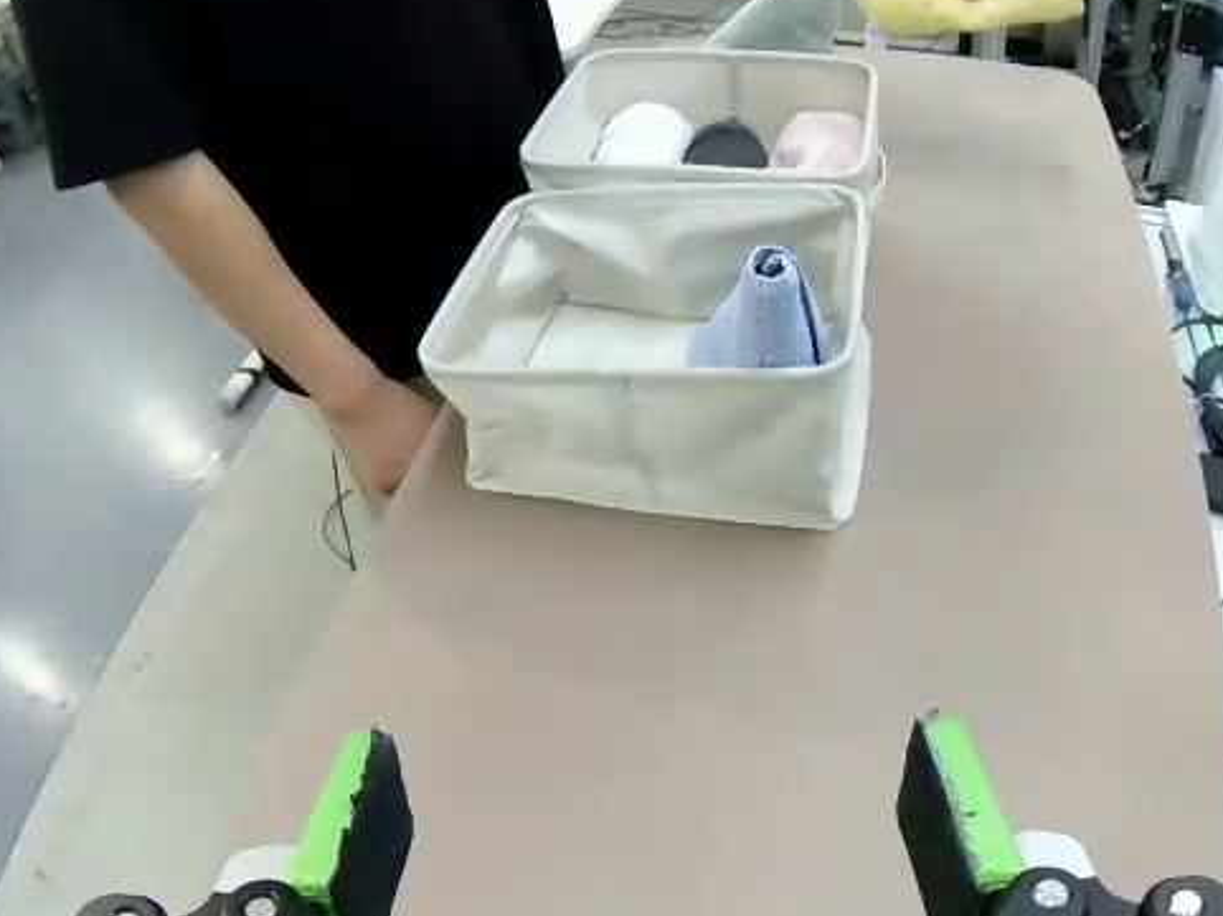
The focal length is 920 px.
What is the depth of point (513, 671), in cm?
56.4
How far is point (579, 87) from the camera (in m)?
0.811
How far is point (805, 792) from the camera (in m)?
0.495
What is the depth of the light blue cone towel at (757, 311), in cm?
52.7
